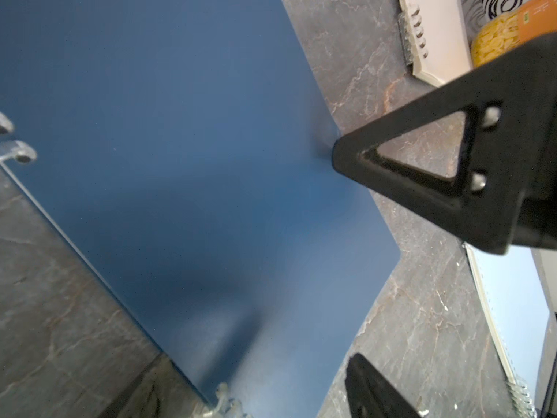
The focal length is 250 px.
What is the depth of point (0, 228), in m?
0.077
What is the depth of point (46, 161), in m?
0.084
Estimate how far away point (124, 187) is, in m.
0.095
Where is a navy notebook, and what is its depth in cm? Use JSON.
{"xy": [164, 101], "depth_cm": 10.6}
